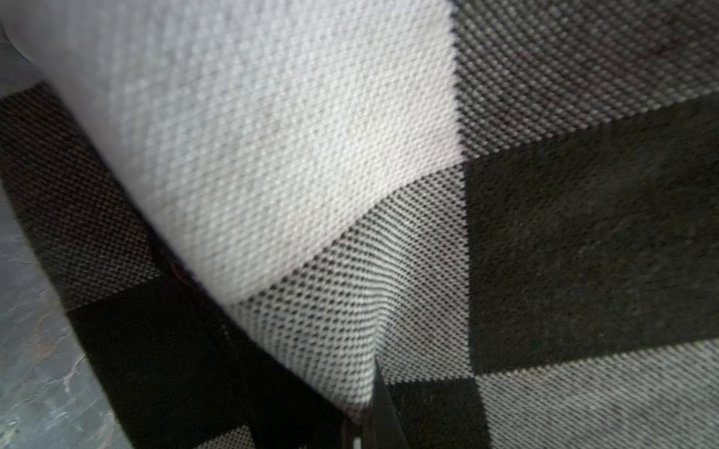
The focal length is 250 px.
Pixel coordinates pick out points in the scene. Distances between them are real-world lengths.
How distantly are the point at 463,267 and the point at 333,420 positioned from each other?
0.053m

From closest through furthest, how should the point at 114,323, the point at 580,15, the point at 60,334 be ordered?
the point at 580,15, the point at 114,323, the point at 60,334

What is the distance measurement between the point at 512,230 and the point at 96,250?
141mm

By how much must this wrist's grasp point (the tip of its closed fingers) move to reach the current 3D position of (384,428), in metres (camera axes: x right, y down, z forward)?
(0.006, -0.004, -0.035)

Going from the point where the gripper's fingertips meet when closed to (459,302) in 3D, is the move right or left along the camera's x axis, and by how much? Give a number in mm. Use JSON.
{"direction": "right", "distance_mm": 34}

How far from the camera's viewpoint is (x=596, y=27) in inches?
2.07

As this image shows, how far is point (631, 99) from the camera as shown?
0.056m

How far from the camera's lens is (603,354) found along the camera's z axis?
0.237 ft

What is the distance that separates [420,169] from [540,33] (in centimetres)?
3.6

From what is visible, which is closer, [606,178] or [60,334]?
[606,178]

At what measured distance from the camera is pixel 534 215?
0.067 m

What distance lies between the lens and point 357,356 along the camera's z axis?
7.2 centimetres

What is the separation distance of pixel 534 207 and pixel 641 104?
0.029 meters

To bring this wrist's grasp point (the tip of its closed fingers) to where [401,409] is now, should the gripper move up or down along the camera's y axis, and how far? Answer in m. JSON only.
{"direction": "down", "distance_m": 0.018}

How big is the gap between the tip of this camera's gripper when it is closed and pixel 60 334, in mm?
238

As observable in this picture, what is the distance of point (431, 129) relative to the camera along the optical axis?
0.200 ft

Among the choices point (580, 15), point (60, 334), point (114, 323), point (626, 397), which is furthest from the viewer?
point (60, 334)

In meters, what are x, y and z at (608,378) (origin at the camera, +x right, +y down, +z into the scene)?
(0.075, 0.043, 0.074)

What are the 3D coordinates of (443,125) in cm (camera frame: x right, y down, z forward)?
(2.1, -2.2, 6.2)

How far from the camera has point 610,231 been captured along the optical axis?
65 millimetres

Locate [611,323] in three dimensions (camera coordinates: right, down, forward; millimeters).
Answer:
(70, 26, 69)

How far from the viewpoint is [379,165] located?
59 millimetres

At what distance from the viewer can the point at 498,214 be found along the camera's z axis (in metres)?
0.069

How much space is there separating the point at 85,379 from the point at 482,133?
308 mm

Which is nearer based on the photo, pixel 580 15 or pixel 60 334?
pixel 580 15

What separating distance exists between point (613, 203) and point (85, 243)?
0.545ft
